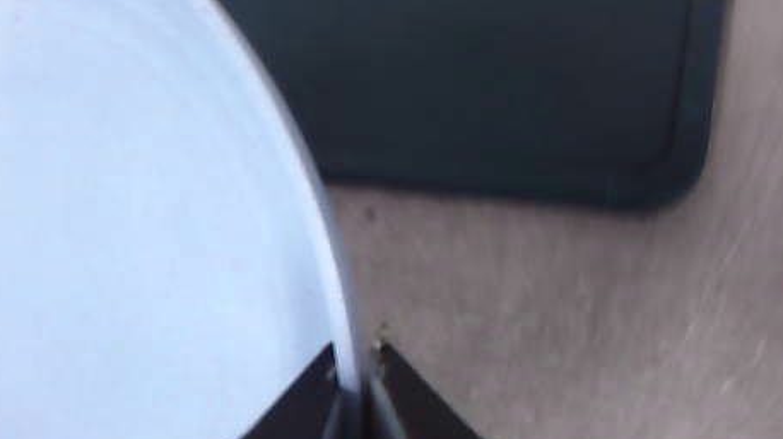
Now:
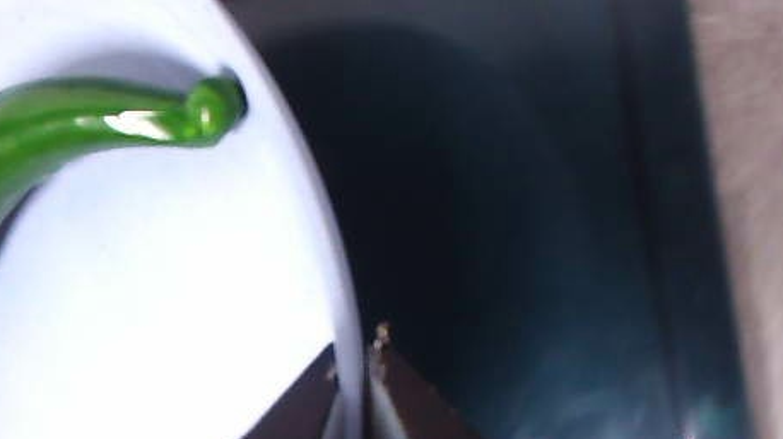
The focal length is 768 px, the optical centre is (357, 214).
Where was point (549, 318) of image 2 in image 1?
[610, 72]
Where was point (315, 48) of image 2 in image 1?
out of view
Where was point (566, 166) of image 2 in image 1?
[644, 1]
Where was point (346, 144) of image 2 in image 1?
out of view
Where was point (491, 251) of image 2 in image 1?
[587, 35]
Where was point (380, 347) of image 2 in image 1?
on the gripper
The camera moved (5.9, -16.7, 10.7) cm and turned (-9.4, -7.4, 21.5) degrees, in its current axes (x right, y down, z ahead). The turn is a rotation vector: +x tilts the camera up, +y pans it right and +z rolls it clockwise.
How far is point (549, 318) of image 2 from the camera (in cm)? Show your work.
In image 1: (610, 72)
Lens distortion: small
Without the rotation = (610, 72) rotated by (9.4, 7.4, -21.5) degrees = (638, -185)
Parallax in y = -185 - 318 = -503 px
Pixels from centre = -185 - 214 = -399 px
Depth = (focal length · move down - pixels from centre · move ahead) / parallax = (768 · (-16.7) - (-399) · 10.7) / (-503) = (-12825.6 - (-4269.3)) / (-503) = -8556.3 / (-503) = 17.0 cm
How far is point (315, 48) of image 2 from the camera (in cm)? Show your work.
In image 1: out of view, so can't triangulate
Estimated depth ≈ 20.1 cm
